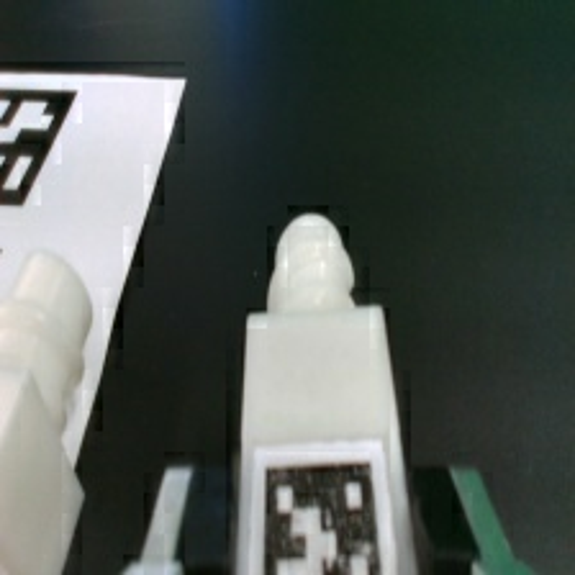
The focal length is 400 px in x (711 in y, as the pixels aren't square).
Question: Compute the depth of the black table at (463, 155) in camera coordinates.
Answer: 168 mm

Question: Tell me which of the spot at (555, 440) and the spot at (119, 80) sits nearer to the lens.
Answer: The spot at (555, 440)

